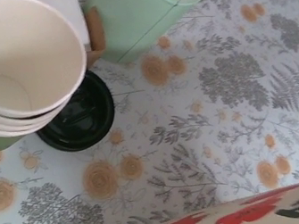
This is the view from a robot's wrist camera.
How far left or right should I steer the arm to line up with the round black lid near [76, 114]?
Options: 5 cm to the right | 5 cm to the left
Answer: 5 cm to the left
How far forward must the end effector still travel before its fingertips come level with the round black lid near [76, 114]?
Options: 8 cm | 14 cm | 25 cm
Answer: 25 cm
